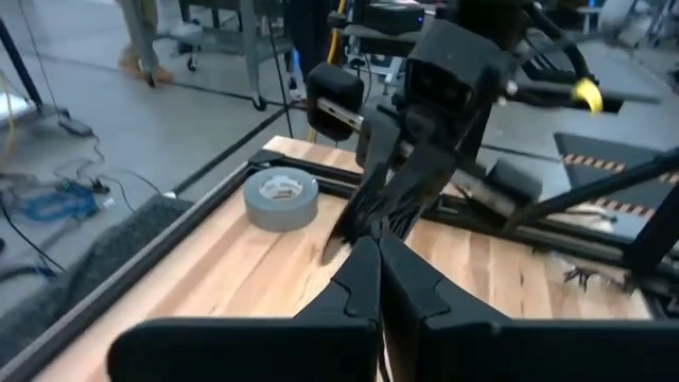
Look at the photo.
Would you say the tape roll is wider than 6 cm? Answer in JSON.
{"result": true}

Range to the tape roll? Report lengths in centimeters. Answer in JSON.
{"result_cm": 63.1}

